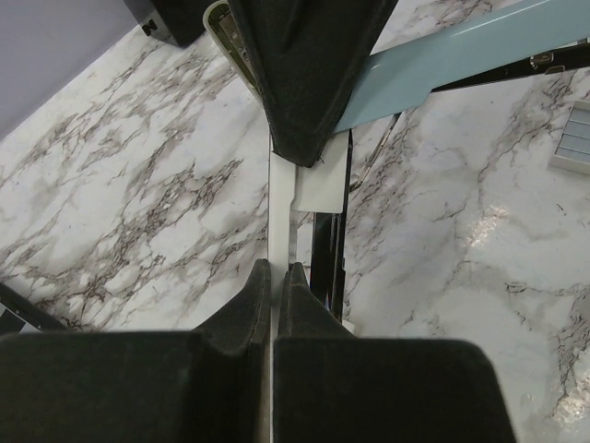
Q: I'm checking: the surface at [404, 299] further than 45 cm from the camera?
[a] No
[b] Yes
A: a
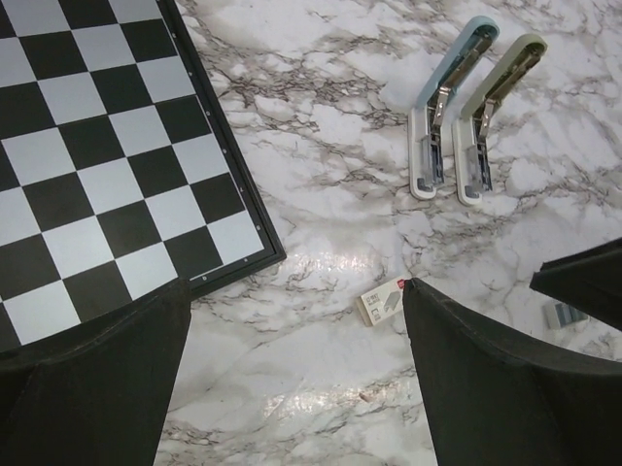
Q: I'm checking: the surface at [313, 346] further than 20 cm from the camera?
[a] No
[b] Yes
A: b
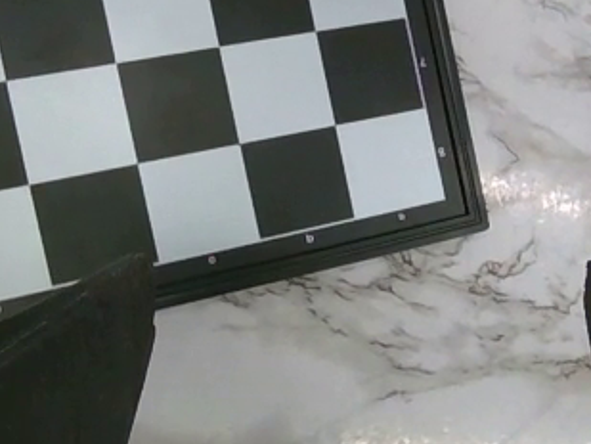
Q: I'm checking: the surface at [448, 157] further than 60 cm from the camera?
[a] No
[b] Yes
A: a
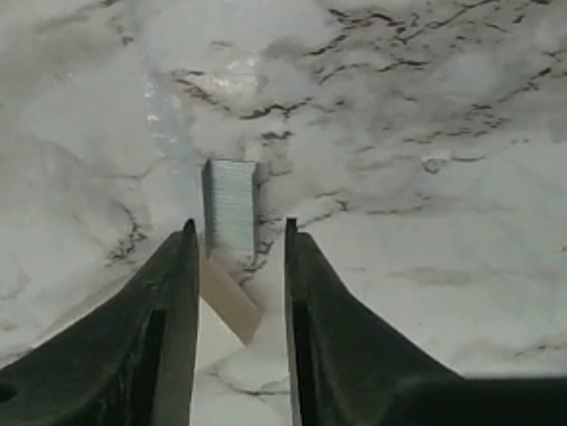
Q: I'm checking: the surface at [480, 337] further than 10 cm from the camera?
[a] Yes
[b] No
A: a
